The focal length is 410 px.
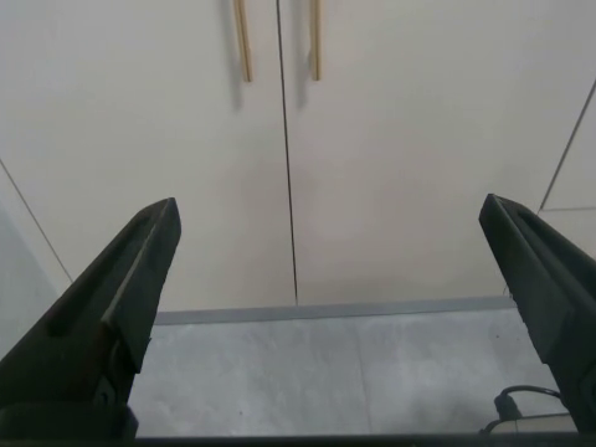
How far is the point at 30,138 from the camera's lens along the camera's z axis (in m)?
0.54

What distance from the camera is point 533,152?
1.897ft

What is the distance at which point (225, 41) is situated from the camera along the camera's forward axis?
474 mm

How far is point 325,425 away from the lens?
713 millimetres

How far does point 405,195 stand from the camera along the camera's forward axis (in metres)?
0.62

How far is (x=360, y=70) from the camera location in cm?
49.9

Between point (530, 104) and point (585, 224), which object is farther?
point (585, 224)

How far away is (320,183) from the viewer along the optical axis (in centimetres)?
60.3

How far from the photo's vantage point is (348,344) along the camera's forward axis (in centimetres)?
82.4

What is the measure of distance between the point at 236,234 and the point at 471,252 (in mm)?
407

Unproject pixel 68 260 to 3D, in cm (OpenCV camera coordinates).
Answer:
(-38.6, 6.2, 67.4)

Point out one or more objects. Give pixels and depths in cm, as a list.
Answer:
- double doors [278, 148]: 56.4 cm

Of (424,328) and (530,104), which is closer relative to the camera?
(530,104)

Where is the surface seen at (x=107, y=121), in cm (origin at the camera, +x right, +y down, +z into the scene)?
(-25.0, -13.3, 52.8)

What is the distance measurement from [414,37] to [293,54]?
0.473 ft

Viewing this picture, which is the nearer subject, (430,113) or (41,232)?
(430,113)

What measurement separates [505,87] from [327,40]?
24.2 centimetres

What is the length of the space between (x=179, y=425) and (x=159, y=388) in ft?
0.29
